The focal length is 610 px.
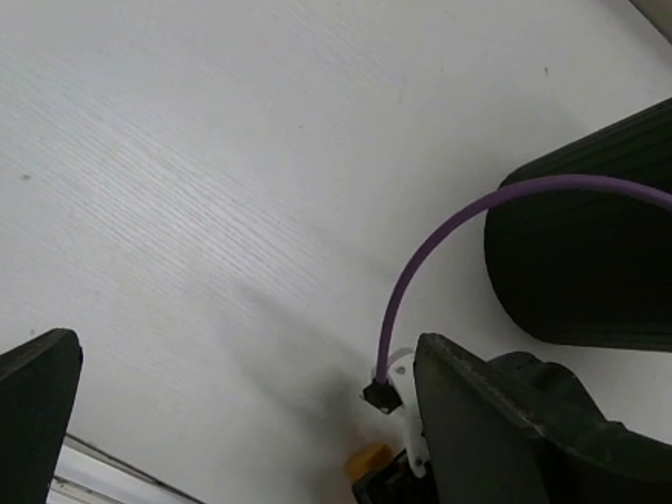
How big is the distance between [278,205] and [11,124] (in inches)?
7.90

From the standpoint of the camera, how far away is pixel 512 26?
64.2 cm

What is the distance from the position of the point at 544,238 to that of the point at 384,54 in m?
0.211

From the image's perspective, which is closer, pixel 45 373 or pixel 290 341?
pixel 45 373

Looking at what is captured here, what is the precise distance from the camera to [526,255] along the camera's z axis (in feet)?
1.758

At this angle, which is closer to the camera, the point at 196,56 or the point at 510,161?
the point at 196,56

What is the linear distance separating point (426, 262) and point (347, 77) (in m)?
0.174

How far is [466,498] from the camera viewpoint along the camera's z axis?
0.369 ft

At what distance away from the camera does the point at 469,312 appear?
0.560m

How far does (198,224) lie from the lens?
443 mm

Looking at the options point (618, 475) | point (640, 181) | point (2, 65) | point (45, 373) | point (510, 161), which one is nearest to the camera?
point (618, 475)

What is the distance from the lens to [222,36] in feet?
1.560

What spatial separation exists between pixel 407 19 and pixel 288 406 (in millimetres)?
365

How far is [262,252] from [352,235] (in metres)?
0.083

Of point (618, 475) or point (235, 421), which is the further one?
point (235, 421)

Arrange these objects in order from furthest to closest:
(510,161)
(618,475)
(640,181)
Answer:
1. (510,161)
2. (640,181)
3. (618,475)

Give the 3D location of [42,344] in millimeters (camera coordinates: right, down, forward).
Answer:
(-65, 20, 126)

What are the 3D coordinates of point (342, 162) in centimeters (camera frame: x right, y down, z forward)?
(0.5, -7.5, 51.5)

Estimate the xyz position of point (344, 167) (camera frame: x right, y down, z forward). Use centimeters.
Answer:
(0.6, -7.1, 51.5)

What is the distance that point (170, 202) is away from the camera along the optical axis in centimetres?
43.5

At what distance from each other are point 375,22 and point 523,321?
0.993 feet

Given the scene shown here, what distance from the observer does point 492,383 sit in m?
0.109

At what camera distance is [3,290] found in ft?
1.212
